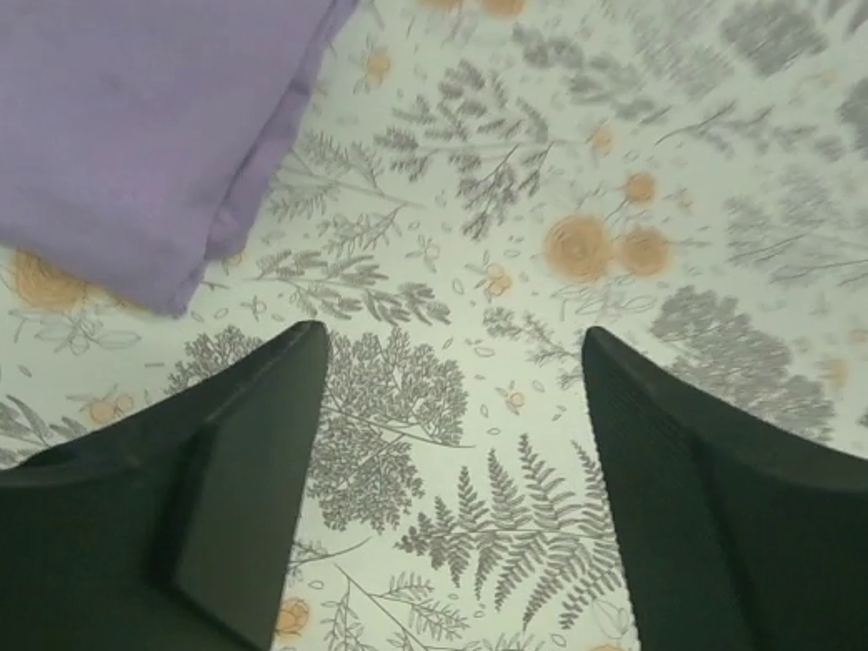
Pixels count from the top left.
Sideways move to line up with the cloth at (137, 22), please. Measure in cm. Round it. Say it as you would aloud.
Sixteen centimetres left
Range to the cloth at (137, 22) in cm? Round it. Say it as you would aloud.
Thirty-three centimetres
